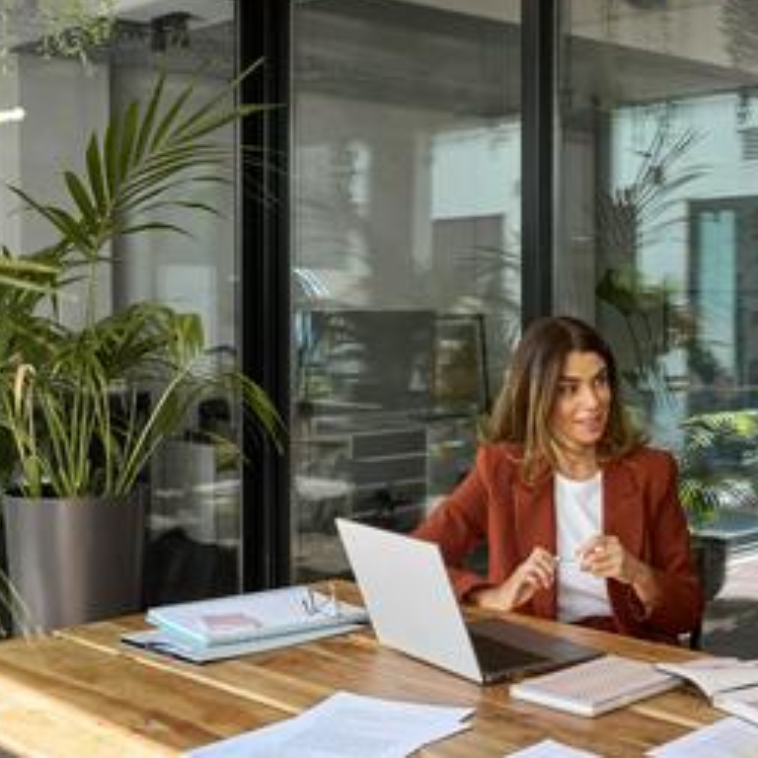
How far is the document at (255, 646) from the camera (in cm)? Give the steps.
Opposite edges: (124, 634), (354, 631)
Real span: about 36.2 cm
Span in the image = sqrt((354 - 124)^2 + (634 - 631)^2) = 230 px
Focal length: about 1450 px
Distance = focal length * real span / span in the image = 1450 * 36.2 / 230 = 228.2 cm
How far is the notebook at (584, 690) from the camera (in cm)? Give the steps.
Opposite edges: (509, 693), (680, 680)
Real span: about 23.2 cm
Span in the image = sqrt((680 - 509)^2 + (693 - 680)^2) = 171 px
Distance = focal length * real span / span in the image = 1450 * 23.2 / 171 = 196.7 cm
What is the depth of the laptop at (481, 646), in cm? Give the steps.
Opposite edges: (336, 519), (564, 667)
Real span: about 40.0 cm
Span in the image = sqrt((564 - 336)^2 + (667 - 519)^2) = 272 px
Distance = focal length * real span / span in the image = 1450 * 40.0 / 272 = 213.2 cm
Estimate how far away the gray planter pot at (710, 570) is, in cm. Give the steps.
Opposite edges: (700, 533), (711, 600)
Real span: about 16.6 cm
Span in the image = sqrt((711 - 700)^2 + (600 - 533)^2) = 68 px
Distance = focal length * real span / span in the image = 1450 * 16.6 / 68 = 354.0 cm
